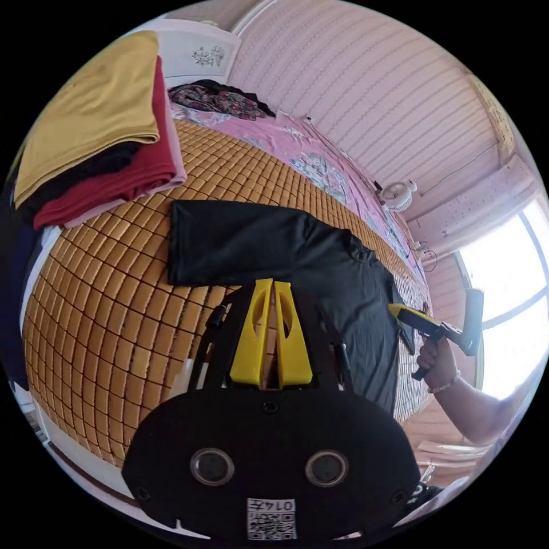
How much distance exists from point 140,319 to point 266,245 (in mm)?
241

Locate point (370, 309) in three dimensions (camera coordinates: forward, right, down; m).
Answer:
(0.418, 0.270, 0.084)

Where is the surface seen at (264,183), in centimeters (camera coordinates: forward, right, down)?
(37.8, -3.5, -25.4)

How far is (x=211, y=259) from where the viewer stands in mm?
238

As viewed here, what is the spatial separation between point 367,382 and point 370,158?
1.82 metres

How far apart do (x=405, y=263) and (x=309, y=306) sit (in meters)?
1.05

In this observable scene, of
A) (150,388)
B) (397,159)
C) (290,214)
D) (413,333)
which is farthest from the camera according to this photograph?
(397,159)

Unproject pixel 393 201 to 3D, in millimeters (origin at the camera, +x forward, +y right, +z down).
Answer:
(849, 784, -538)

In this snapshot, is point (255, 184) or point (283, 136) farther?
point (283, 136)

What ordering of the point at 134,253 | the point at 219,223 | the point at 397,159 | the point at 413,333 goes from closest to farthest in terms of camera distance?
1. the point at 134,253
2. the point at 219,223
3. the point at 413,333
4. the point at 397,159

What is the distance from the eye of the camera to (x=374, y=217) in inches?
29.26

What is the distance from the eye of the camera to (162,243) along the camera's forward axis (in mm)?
210

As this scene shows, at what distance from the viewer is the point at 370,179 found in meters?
1.14

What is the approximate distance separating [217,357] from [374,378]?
1.477ft

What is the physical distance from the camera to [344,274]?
40.4 cm

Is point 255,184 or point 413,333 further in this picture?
point 413,333

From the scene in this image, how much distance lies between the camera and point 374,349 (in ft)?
1.21

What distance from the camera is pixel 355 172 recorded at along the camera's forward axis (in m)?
0.94

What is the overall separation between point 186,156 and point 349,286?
0.53 m

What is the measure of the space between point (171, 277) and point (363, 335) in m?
0.43

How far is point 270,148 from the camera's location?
18.78 inches

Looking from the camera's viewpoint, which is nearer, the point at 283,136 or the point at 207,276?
the point at 207,276

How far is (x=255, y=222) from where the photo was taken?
30.1cm
